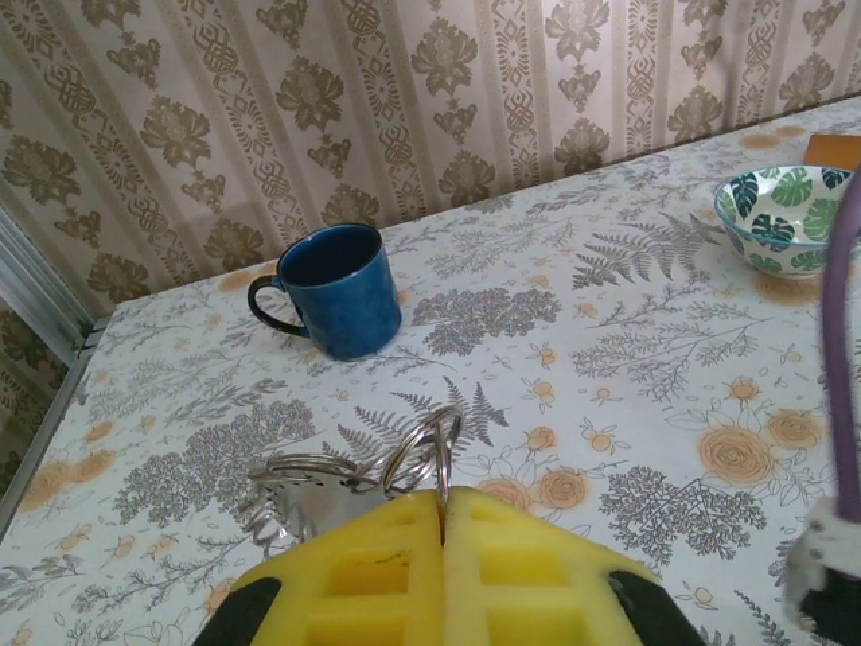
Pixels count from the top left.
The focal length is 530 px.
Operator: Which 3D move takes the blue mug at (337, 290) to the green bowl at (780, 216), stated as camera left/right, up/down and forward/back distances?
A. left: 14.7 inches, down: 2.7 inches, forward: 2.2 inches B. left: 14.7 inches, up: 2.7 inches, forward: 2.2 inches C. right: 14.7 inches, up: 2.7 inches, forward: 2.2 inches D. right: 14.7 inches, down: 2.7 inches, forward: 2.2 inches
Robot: C. right: 14.7 inches, up: 2.7 inches, forward: 2.2 inches
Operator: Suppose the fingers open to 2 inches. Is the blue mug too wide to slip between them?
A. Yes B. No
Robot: A. Yes
